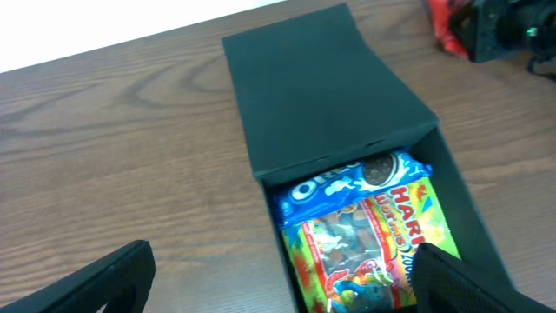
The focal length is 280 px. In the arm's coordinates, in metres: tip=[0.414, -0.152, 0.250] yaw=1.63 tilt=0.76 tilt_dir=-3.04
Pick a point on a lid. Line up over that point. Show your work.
Lid: pixel (325, 101)
Where the gripper would land: (287, 248)
Error right in the image: about 0.046 m
Error up in the image: about 0.173 m
Image right, in the arm's axes = (cos(yaw), sin(yaw)) = (cos(1.63), sin(1.63)) = (-0.059, 0.998)
Image up, in the arm's axes = (-sin(yaw), cos(yaw)) = (-0.998, -0.059)
Move = error right * image right + error up * image up = 0.046 * (-0.059, 0.998) + 0.173 * (-0.998, -0.059) = (-0.175, 0.036) m
New position = tip + move = (0.414, -0.152) + (-0.175, 0.036) = (0.239, -0.116) m
Length of the move = sqrt((-0.175)^2 + 0.036^2) = 0.179 m
Already lined up (within 0.02 m)? 0.179 >= 0.02, so no
